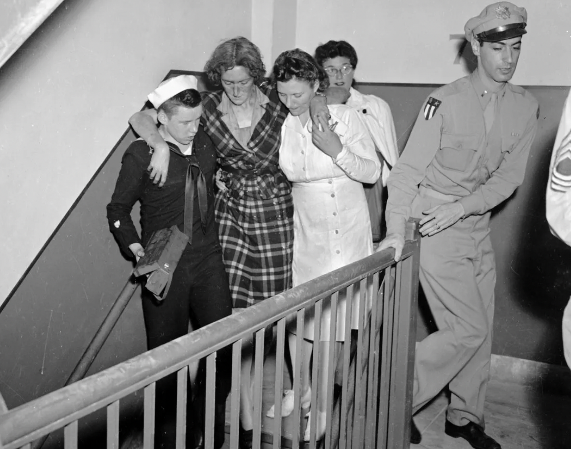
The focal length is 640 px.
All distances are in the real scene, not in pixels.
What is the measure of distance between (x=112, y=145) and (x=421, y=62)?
1929mm

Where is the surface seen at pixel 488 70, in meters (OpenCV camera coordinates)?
(0.89, -0.67, 2.78)

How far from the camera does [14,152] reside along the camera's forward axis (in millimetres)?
2393

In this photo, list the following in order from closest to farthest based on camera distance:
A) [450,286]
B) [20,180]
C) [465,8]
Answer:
[20,180]
[450,286]
[465,8]

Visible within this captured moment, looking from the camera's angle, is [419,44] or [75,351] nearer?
[75,351]

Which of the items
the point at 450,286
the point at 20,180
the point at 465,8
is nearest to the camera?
the point at 20,180

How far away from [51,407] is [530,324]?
3334 mm

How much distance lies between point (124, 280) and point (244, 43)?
125cm

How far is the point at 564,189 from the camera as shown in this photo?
144 cm

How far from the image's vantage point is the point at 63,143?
8.55 feet

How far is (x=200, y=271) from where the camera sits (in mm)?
2758

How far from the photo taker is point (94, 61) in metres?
2.69

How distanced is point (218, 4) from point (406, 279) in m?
1.95

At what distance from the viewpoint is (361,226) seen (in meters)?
2.88

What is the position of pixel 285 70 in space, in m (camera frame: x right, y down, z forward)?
(0.00, -0.65, 2.69)

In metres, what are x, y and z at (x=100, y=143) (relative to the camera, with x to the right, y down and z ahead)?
(-0.81, -0.35, 2.78)

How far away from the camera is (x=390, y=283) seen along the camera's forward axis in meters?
2.20

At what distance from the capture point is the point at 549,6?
3430 millimetres

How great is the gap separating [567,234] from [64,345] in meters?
2.15

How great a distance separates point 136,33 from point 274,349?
6.33ft

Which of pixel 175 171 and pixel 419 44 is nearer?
pixel 175 171

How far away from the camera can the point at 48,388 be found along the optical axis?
2725mm

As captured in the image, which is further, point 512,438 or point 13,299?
point 512,438
